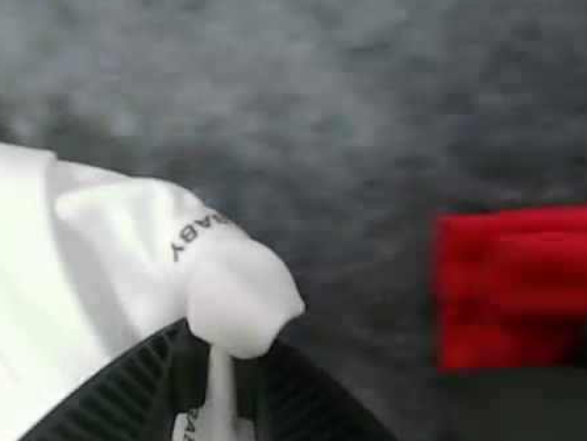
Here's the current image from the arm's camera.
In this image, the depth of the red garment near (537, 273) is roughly 112 mm.
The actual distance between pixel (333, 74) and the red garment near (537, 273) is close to 59 mm.
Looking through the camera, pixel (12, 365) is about 119 mm away.
